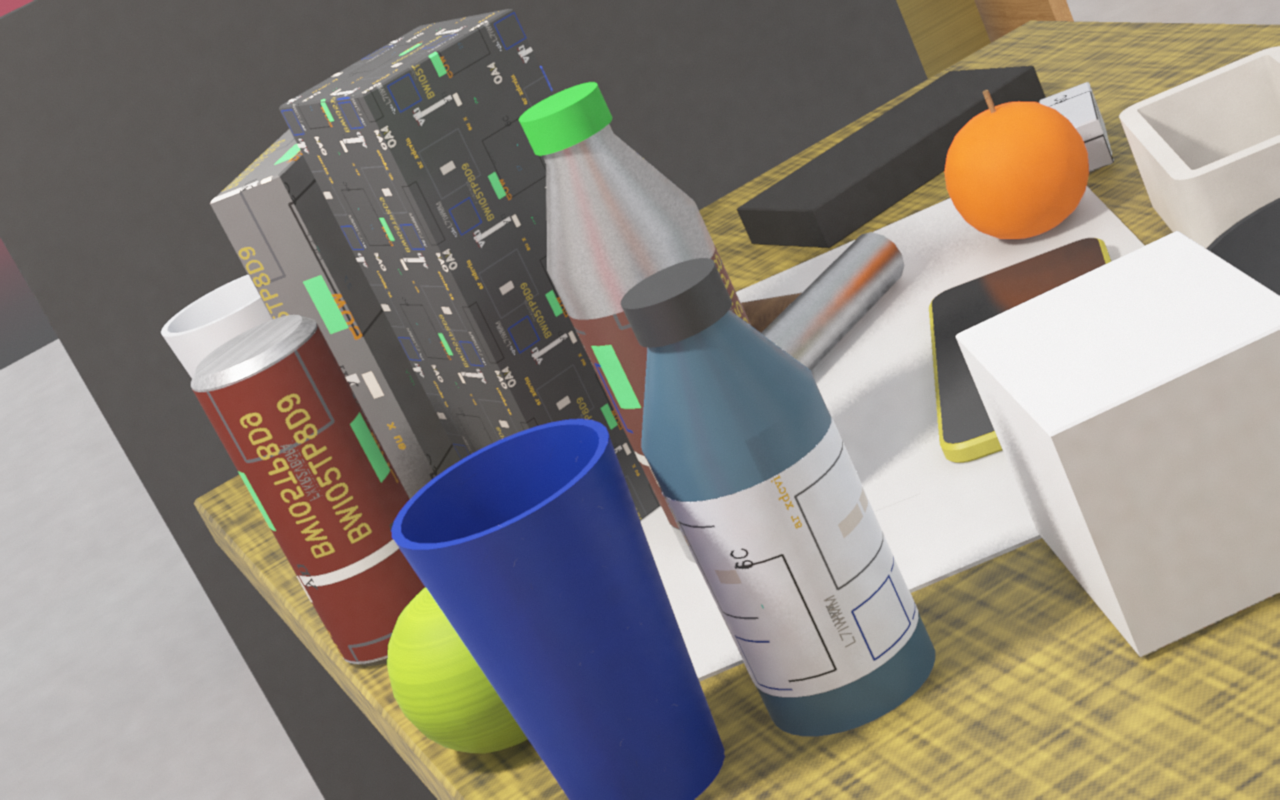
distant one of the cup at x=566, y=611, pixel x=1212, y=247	Pixel x=1212, y=247.
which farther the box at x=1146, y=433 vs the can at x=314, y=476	The can.
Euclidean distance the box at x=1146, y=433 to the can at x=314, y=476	340 millimeters.
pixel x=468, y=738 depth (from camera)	708 millimeters.
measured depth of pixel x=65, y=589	3414 millimeters.
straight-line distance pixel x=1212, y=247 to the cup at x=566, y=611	314 millimeters.
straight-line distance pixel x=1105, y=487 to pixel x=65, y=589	3022 millimeters.
